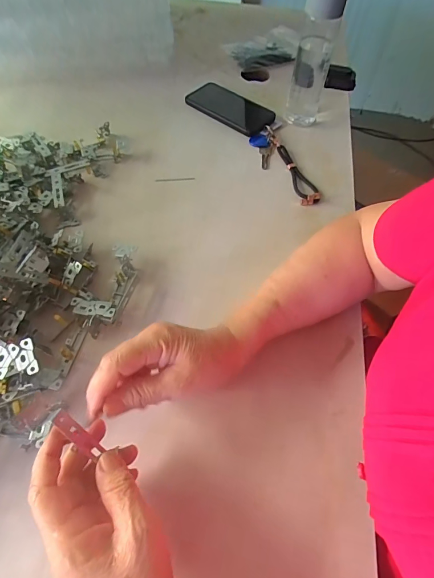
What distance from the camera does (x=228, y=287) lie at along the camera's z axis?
438mm

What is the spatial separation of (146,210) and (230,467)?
36.6 cm

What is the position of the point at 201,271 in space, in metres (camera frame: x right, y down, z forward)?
(-0.021, -0.024, 0.456)

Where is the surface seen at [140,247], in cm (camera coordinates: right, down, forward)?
(-10.6, -5.7, 47.1)

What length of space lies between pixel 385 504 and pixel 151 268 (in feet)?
1.15

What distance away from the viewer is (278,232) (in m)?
0.50

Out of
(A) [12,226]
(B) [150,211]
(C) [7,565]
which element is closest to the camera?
(C) [7,565]

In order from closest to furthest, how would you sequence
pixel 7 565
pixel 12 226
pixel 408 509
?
pixel 408 509 → pixel 7 565 → pixel 12 226

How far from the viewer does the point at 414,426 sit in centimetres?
23.3

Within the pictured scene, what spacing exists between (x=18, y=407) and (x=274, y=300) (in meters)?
0.28

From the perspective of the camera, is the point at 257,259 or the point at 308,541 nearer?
the point at 308,541

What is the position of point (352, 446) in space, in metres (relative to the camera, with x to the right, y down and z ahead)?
(0.137, 0.159, 0.340)

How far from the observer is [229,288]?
437mm

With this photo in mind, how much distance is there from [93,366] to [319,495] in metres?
0.27

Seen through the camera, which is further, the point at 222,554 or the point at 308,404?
the point at 308,404

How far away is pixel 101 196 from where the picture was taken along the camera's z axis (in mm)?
525

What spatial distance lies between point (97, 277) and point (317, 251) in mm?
283

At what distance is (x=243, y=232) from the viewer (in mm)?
496

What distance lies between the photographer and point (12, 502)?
32.0cm

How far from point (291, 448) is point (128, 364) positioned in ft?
0.61

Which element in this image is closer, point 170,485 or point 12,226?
point 170,485

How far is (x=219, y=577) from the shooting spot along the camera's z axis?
11.33 inches

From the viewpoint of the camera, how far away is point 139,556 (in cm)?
22.2
